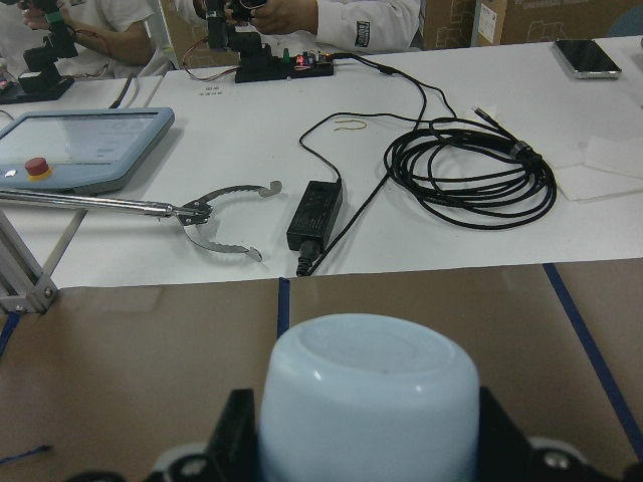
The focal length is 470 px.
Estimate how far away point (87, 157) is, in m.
0.71
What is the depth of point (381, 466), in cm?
11.6
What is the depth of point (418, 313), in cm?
39.4
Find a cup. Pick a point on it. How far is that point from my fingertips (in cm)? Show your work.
Where the fingertips would meet: pixel (357, 409), depth: about 16.0 cm
Cup: pixel (372, 394), depth: about 11.8 cm
Ahead = object depth - fingertip depth = 11.8 - 16.0 = -4.2 cm
Right of the fingertips: about 0.1 cm
Down from the fingertips: about -1.9 cm
Straight-line distance = sqrt(ahead^2 + right^2 + down^2) = sqrt((-4.2)^2 + 0.1^2 + (-1.9)^2) = 4.6 cm
